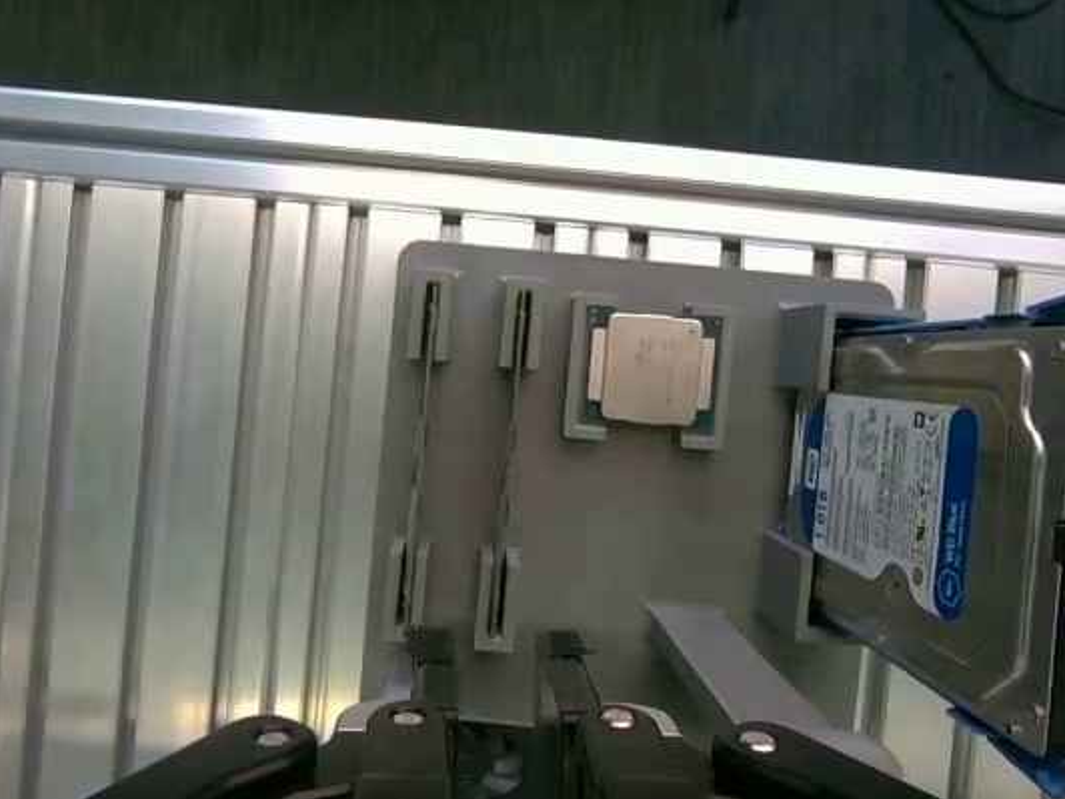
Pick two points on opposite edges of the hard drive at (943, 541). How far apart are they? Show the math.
Actual size ~ 10.2 cm
Edge pixels: (943, 331), (943, 695)
Size in pixels = 695 - 331 = 364 px
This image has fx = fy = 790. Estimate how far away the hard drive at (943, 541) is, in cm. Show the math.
Distance from the camera = focal length * actual size / size in pixels = 790 * 10.2 / 364 = 22.1 cm
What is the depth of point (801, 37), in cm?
119.5
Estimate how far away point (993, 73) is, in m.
1.205
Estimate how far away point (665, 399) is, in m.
0.313
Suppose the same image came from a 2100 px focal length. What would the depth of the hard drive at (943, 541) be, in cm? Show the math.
Distance from the camera = focal length * actual size / size in pixels = 2100 * 10.2 / 364 = 58.8 cm
